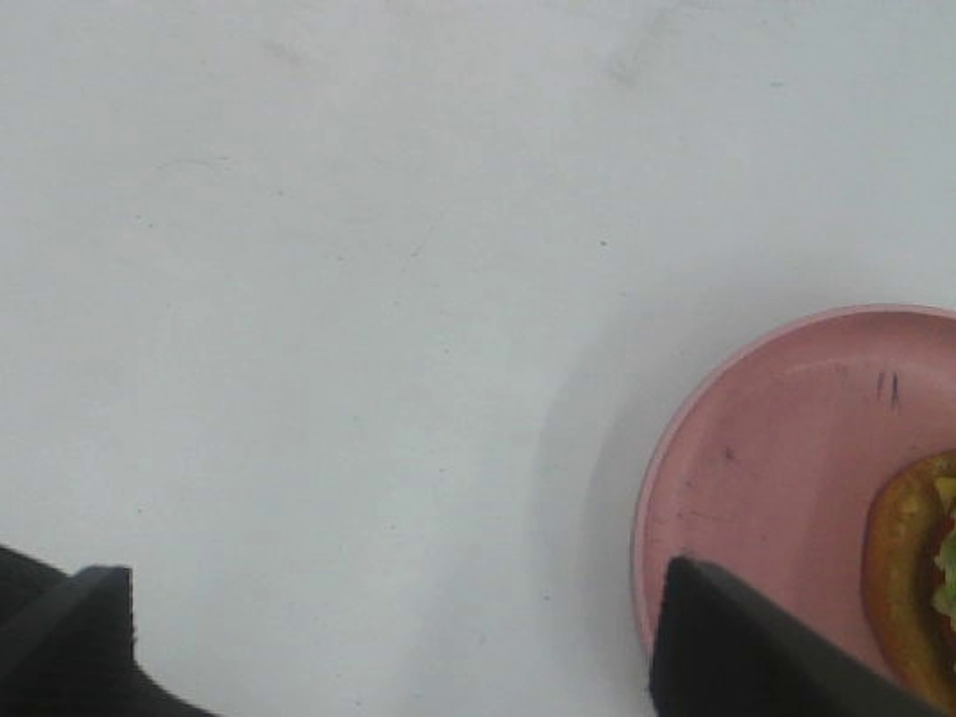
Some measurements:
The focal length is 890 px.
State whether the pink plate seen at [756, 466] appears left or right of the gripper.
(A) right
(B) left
A
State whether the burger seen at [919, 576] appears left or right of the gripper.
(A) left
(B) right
B
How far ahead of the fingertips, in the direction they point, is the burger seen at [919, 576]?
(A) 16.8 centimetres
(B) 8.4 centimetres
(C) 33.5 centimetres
A
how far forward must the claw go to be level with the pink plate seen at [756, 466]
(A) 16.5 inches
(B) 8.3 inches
B
